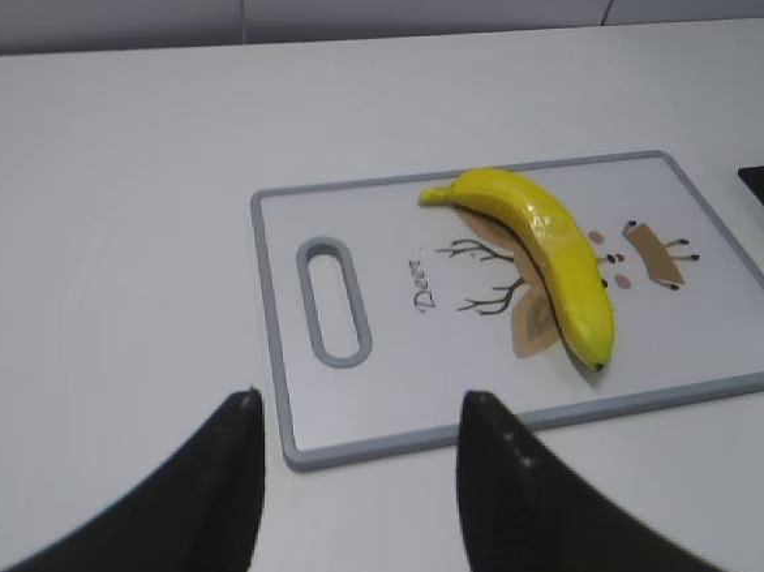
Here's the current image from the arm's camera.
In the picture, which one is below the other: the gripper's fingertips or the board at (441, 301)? the gripper's fingertips
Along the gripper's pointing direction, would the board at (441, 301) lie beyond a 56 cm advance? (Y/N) N
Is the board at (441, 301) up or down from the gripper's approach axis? down
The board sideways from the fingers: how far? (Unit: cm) 5.9 right
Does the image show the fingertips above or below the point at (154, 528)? above
